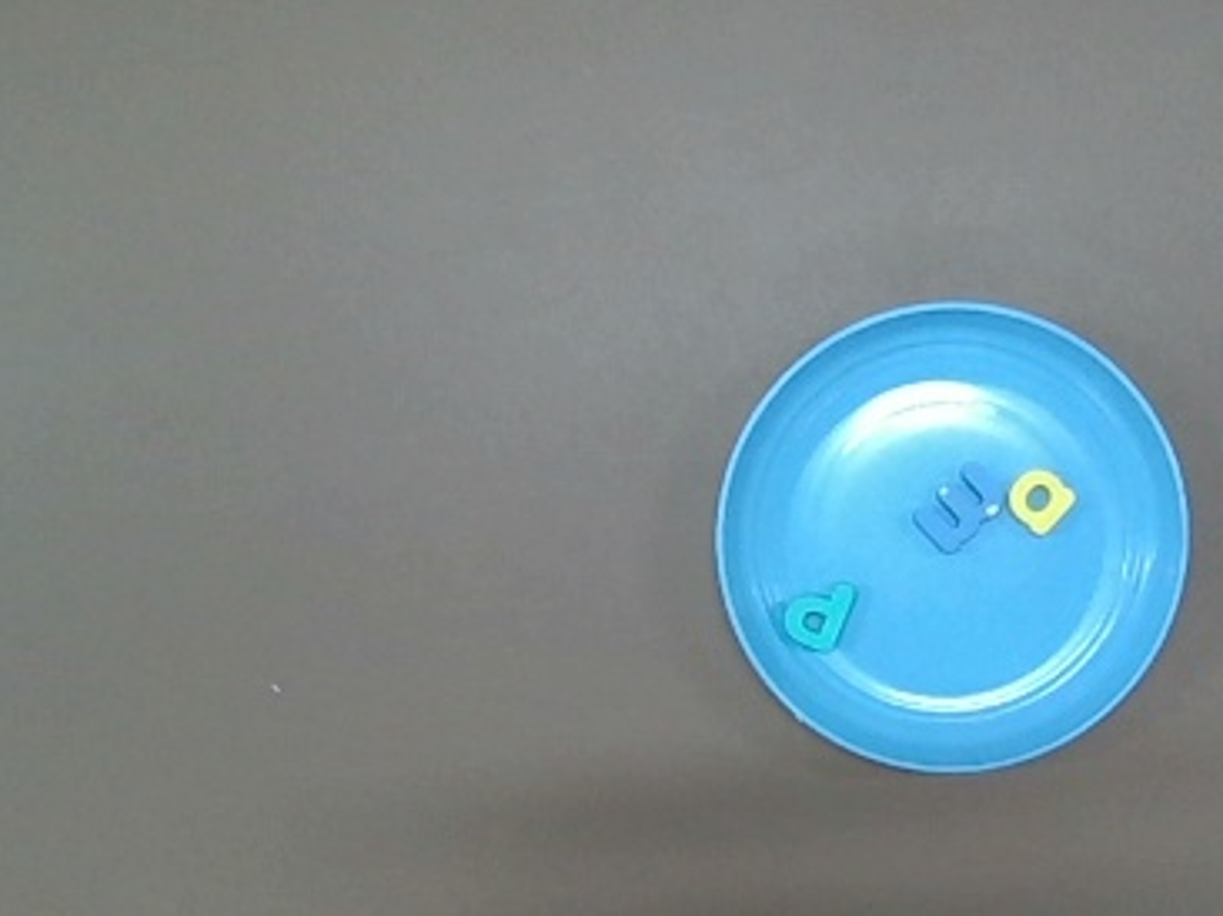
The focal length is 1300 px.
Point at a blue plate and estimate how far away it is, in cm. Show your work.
Location: (950, 506)
Opposite edges: (954, 302), (954, 770)
Size in the image = 770 - 302 = 468 px
Actual size: about 19.7 cm
Distance from the camera = focal length * actual size / size in the image = 1300 * 19.7 / 468 = 54.7 cm
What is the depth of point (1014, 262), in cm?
55.7
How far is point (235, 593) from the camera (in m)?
0.574
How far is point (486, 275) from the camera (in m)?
0.560
